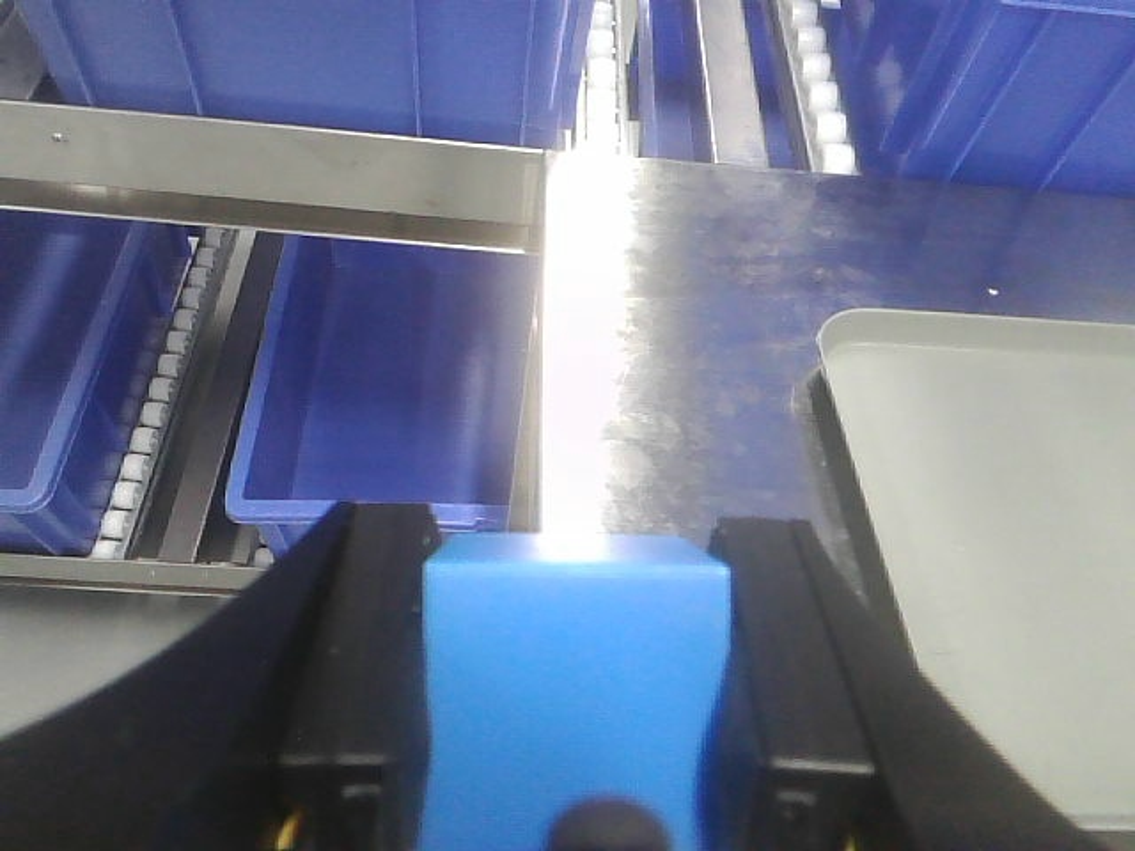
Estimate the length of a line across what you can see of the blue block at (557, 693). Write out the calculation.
Physical span ≈ 3.0 cm
Endpoints: (427, 691), (716, 697)
Span in the image = sqrt((716 - 427)^2 + (697 - 691)^2) = 289 px
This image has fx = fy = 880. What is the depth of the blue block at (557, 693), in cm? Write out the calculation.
Depth = focal length * physical span / span in the image = 880 * 3.0 / 289 = 9.1 cm
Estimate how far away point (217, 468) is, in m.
1.035
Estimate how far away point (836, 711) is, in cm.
8.1
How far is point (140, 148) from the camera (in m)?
0.574
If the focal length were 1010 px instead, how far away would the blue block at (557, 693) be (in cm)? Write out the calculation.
Depth = focal length * physical span / span in the image = 1010 * 3.0 / 289 = 10.5 cm
